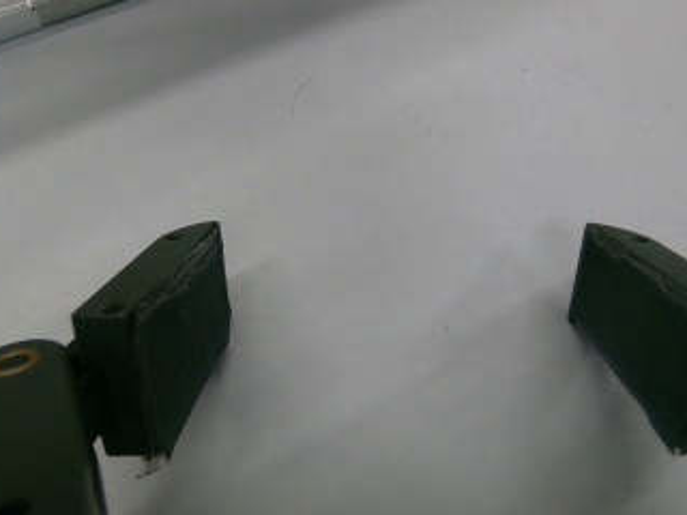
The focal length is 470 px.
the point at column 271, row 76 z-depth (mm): 138
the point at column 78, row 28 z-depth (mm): 149
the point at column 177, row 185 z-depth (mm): 123
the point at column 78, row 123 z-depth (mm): 133
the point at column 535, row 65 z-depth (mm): 137
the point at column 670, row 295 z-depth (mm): 64
